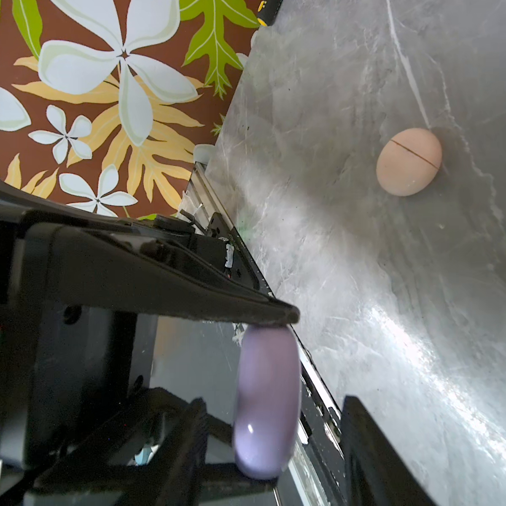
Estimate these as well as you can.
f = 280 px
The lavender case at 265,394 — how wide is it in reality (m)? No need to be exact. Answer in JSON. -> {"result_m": 0.02}
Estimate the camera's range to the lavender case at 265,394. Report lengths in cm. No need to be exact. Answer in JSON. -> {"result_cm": 9}
